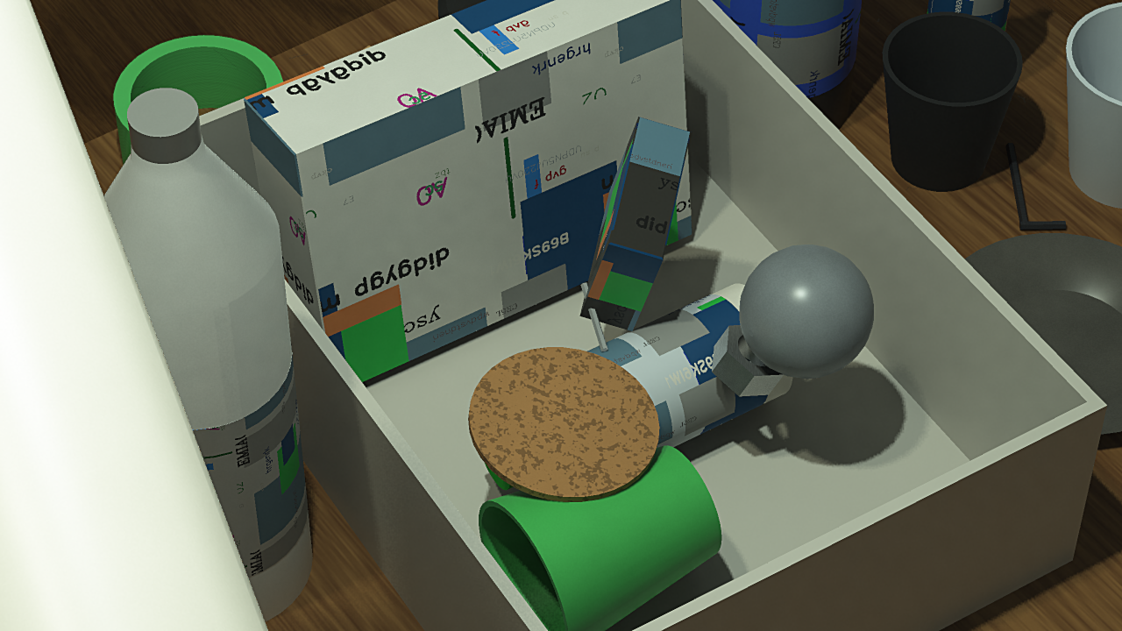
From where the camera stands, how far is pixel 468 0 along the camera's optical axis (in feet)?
5.54

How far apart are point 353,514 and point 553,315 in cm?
17.8

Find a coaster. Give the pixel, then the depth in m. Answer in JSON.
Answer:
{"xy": [564, 424], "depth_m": 1.374}

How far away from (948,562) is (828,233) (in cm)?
22.4

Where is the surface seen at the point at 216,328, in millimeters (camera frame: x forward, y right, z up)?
(1240, -150, -6)

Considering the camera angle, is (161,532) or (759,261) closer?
(161,532)

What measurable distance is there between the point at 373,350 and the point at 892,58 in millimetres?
340

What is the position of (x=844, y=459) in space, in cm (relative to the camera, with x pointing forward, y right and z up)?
(147.1, 14.7, -7.5)

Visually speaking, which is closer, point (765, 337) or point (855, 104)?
point (765, 337)

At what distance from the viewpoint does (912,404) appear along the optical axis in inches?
58.90

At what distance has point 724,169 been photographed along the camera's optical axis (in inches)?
62.57

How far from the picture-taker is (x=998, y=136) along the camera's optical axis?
5.370 ft

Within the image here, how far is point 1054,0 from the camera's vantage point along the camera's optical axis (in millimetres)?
2712

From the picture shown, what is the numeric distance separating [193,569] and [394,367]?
2.794ft

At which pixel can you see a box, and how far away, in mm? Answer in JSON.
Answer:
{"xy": [636, 223], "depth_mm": 1410}

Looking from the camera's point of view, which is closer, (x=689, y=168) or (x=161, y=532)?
(x=161, y=532)

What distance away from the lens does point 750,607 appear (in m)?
1.28

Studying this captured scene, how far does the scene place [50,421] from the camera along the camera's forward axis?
0.66 meters

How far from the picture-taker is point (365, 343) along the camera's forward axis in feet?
4.86
